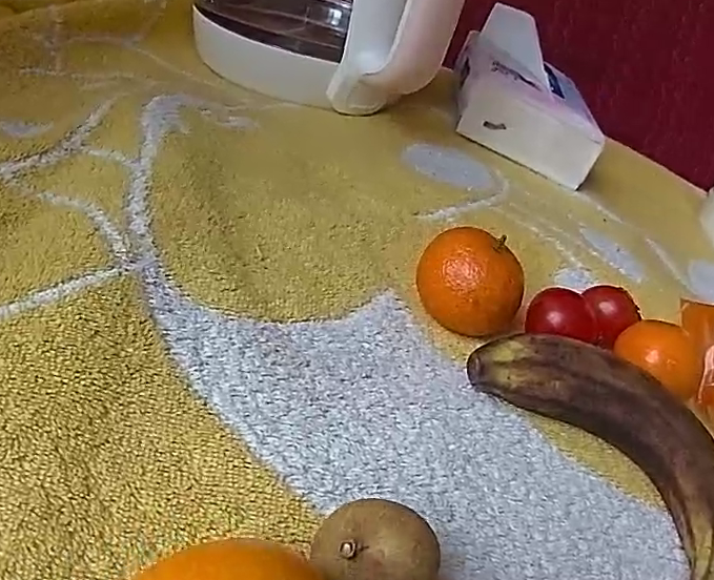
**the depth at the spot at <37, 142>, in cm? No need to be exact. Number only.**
24

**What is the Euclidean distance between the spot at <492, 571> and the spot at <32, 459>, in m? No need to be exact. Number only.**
0.12

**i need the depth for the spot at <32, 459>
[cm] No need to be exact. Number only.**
13

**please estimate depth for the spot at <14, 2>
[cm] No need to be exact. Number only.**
35

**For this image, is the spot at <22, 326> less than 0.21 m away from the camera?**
Yes

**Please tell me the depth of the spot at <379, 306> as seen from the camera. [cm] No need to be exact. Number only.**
23

